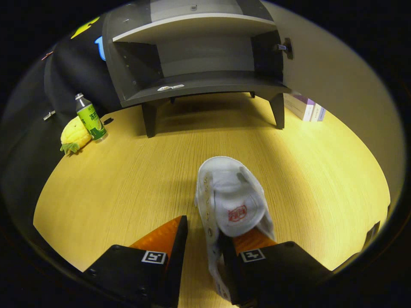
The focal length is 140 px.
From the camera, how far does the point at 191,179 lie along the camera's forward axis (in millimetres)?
237

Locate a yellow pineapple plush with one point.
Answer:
[75,136]

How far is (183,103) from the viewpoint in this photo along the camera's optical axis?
51.4 centimetres

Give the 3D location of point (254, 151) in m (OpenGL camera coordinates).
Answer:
(0.097, 0.005, -0.268)

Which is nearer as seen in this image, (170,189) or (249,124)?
(170,189)

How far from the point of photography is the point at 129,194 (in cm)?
22.3

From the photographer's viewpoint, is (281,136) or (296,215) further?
(281,136)

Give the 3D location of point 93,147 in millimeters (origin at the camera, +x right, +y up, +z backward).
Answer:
(-388, 32, -377)

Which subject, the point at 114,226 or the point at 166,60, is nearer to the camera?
the point at 114,226

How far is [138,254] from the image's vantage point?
0.058 m

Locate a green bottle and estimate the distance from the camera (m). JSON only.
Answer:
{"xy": [90, 117], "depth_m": 0.329}

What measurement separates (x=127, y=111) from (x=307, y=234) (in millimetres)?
777

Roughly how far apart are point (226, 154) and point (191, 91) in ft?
0.530

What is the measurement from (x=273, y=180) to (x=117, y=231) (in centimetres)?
28.0

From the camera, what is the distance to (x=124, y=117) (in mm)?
523

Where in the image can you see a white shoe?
(231, 192)

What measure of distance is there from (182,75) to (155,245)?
21.53 inches

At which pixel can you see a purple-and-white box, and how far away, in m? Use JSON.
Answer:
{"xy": [306, 106], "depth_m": 0.298}

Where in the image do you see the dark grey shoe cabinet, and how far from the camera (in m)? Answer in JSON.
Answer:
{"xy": [199, 83], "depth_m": 0.268}

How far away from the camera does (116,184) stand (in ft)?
0.798

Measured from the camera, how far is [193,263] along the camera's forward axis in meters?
0.128

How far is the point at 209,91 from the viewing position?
254 mm
